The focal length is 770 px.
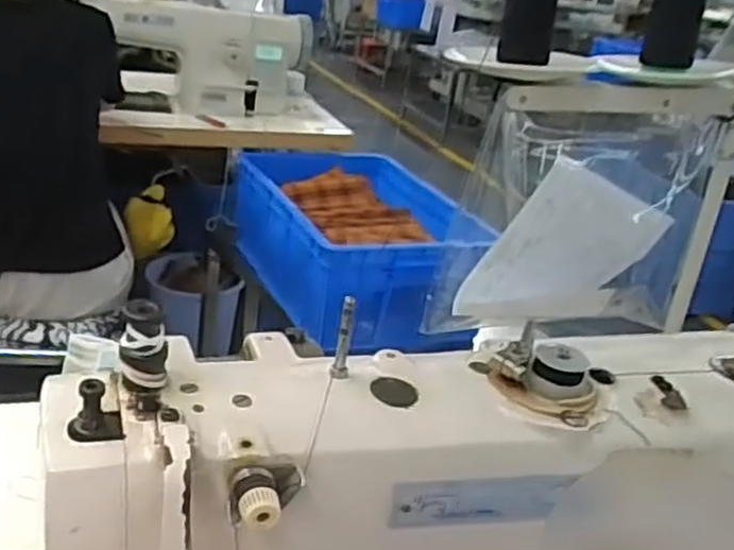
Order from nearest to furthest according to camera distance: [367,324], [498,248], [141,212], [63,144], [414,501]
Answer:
[414,501] → [498,248] → [63,144] → [367,324] → [141,212]

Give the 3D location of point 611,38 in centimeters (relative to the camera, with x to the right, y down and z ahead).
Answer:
(22.1, -21.4, 74.0)

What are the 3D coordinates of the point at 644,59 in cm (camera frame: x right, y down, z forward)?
(24.1, -18.6, 71.0)

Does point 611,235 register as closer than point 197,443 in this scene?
No

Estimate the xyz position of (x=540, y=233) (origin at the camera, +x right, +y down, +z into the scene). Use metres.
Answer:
(0.167, -0.040, 0.770)

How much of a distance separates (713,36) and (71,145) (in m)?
0.953

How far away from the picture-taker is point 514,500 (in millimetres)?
346

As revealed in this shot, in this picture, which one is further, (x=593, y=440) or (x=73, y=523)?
(x=593, y=440)

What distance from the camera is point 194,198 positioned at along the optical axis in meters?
2.100

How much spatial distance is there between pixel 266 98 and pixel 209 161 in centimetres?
33.5

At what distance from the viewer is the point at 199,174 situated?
6.836 feet

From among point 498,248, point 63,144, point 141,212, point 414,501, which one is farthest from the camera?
point 141,212

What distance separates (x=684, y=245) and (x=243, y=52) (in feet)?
3.889

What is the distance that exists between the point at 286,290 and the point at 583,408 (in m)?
1.121

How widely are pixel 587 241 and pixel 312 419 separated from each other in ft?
1.797

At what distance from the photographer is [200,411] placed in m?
0.310

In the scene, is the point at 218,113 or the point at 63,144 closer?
the point at 63,144

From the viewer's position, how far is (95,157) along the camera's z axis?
51.05 inches

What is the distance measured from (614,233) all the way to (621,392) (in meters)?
0.445

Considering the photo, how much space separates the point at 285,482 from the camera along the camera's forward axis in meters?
0.299

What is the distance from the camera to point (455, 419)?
33.8cm

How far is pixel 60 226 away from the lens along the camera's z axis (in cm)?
128.8

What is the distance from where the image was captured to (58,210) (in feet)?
4.193
